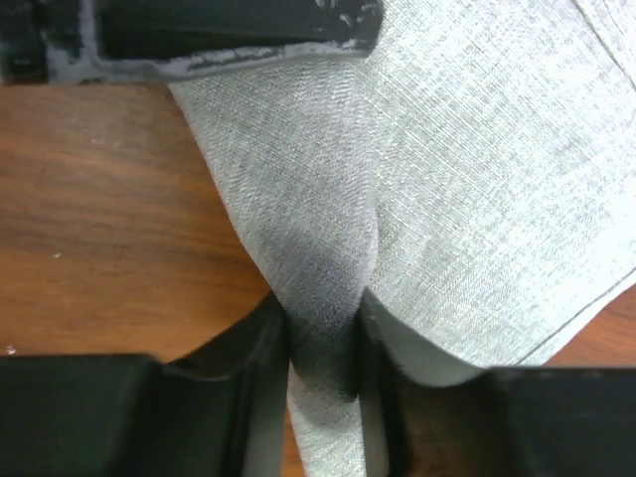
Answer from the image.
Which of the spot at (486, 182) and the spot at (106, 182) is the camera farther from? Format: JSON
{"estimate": "spot at (486, 182)"}

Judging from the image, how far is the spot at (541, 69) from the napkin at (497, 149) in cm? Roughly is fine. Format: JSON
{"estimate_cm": 3}

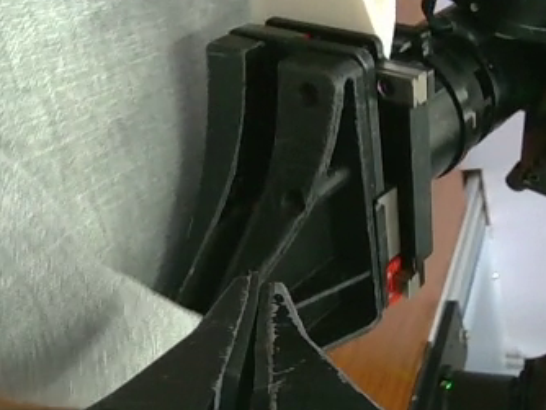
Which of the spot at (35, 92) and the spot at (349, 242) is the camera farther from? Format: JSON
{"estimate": "spot at (349, 242)"}

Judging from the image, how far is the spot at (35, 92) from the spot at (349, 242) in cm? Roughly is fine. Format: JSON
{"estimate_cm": 11}

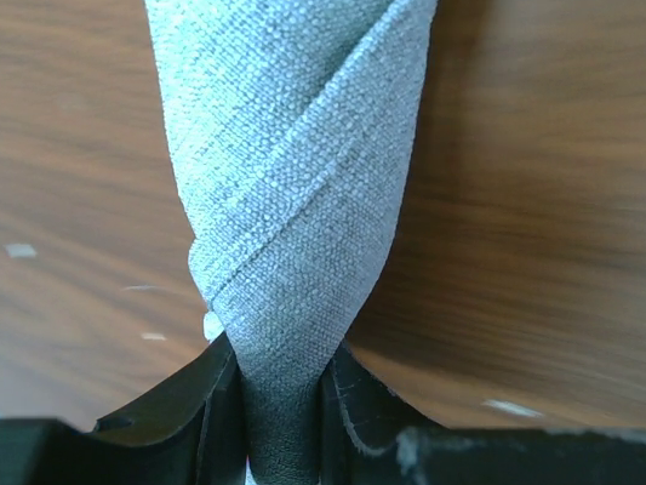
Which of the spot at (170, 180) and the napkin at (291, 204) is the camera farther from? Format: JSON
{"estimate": "spot at (170, 180)"}

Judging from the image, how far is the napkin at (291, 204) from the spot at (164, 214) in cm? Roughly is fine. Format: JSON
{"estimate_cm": 10}

